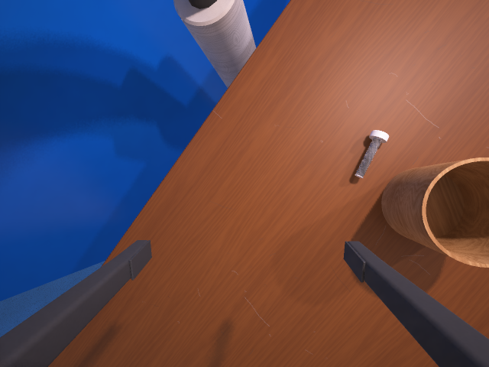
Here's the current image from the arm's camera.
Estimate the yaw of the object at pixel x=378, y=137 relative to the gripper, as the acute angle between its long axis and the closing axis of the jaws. 64°
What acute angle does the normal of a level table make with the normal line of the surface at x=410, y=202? 90°
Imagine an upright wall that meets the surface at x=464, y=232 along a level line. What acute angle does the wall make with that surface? 0°
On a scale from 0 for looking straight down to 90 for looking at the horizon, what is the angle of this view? 12°
